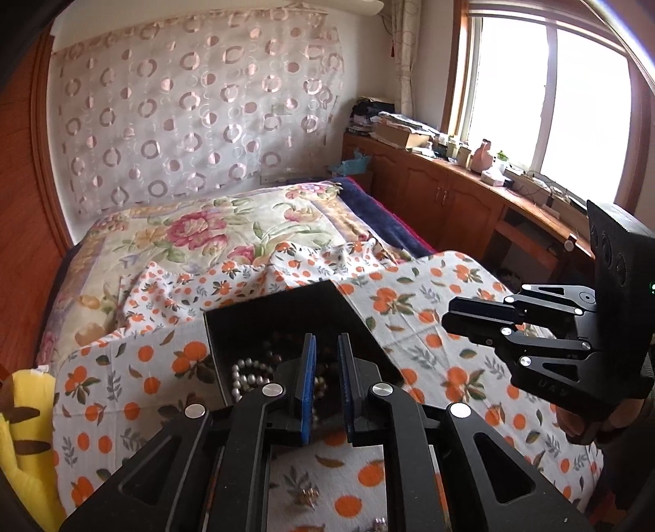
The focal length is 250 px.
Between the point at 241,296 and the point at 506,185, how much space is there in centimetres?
155.9

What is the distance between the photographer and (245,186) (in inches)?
74.68

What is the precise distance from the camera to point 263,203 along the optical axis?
1.126 meters

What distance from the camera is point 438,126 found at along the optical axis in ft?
5.146

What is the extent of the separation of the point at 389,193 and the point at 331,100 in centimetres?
95.0

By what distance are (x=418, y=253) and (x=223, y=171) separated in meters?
1.593

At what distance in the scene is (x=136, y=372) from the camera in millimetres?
197

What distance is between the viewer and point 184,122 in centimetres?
132.7

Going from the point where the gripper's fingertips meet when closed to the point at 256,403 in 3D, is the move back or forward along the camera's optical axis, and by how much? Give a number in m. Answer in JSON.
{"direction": "back", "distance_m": 0.060}

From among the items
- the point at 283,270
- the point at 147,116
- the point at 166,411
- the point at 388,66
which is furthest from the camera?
the point at 388,66

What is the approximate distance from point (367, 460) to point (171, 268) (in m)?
0.811

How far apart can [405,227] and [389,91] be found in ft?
5.128

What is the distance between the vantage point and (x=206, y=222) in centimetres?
96.2

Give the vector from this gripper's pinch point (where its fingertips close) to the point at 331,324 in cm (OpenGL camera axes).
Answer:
(0.5, -1.2, -12.4)

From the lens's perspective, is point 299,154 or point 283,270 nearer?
point 283,270

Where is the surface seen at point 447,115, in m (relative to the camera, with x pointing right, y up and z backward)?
(0.914, 1.240, -1.454)

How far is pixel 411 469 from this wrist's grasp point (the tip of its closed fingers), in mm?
89

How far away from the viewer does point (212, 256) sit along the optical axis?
2.639 ft

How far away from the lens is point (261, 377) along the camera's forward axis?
210 millimetres

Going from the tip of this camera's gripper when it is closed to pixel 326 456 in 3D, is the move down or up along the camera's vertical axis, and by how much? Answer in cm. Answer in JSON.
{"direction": "down", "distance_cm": 11.1}

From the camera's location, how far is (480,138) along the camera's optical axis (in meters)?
1.407

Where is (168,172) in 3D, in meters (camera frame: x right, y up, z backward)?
(-1.189, 0.792, -1.494)

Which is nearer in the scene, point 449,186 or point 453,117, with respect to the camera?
point 449,186

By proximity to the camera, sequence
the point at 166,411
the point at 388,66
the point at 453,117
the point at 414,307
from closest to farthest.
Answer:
the point at 166,411 < the point at 414,307 < the point at 453,117 < the point at 388,66

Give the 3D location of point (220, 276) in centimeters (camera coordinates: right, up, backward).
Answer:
(-31.0, 0.7, -69.1)

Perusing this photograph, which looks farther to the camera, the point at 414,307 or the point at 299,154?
the point at 299,154

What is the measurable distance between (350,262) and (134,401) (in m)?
0.698
